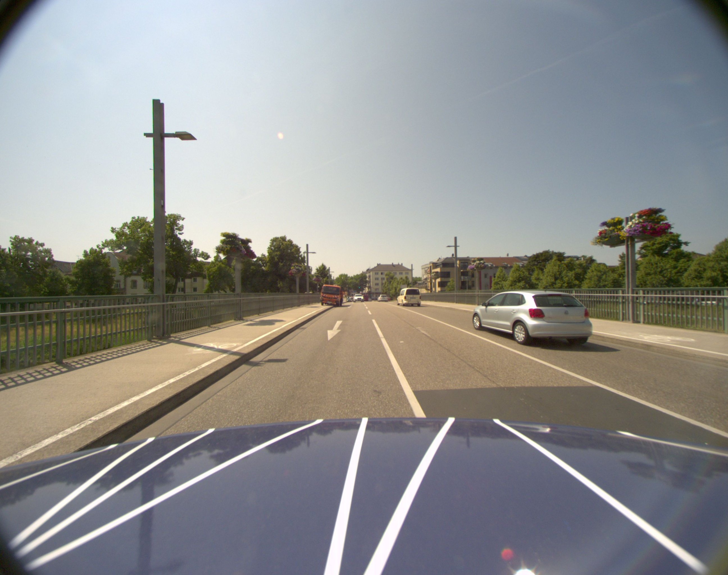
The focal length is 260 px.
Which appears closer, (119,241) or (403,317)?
(403,317)

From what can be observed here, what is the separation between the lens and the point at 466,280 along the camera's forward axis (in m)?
71.6

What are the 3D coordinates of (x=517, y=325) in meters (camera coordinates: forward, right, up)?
(6.81, 4.05, -0.95)

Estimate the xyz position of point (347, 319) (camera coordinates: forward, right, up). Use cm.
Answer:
(1451, -100, -163)

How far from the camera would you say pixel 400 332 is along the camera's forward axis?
9.73 meters

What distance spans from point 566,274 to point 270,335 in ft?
188

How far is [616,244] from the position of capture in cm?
993

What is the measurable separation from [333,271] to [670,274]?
58.4m

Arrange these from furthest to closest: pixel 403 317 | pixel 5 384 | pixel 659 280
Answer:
pixel 659 280 → pixel 403 317 → pixel 5 384

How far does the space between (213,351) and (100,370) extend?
2.07 meters

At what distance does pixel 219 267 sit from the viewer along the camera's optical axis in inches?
2189

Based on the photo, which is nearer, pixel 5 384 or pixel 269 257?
pixel 5 384

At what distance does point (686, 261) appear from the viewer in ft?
160

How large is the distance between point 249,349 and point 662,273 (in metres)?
65.6

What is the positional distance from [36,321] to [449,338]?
9.35 m

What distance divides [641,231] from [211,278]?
67360mm

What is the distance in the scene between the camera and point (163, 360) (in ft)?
19.0

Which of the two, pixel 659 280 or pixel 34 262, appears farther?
pixel 34 262

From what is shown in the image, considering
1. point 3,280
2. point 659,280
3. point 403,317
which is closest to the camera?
point 403,317

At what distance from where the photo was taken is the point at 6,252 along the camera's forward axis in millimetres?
49784

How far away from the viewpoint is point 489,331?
27.2 feet

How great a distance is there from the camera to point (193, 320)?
29.5ft

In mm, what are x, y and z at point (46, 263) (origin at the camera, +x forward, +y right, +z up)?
(54311, -67835, 5776)
